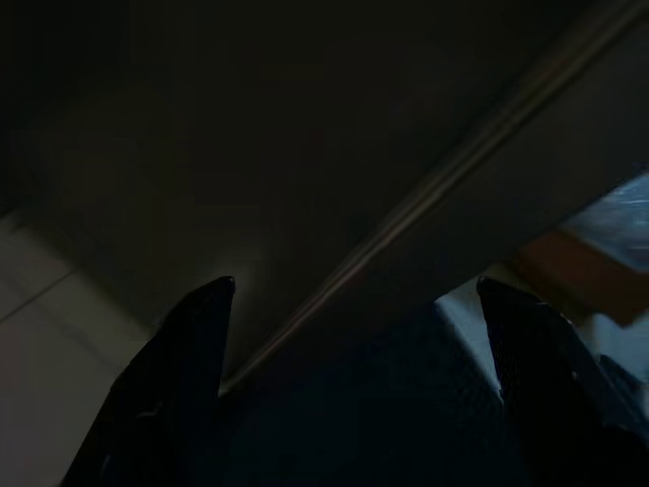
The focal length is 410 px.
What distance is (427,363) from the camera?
89.5 cm

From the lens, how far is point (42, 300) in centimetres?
75.4

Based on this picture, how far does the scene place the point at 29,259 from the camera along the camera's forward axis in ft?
2.626

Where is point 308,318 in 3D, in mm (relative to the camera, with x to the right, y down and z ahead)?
(-27, 81, 438)

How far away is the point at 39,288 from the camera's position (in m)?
0.769

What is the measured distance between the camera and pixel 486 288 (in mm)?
107

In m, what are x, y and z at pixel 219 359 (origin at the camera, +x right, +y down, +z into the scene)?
(-0.027, 0.028, 0.099)

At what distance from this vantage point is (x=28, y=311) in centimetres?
73.1

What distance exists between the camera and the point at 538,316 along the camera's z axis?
8.6cm

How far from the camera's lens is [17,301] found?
735 mm

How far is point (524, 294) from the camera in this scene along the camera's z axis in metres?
0.096
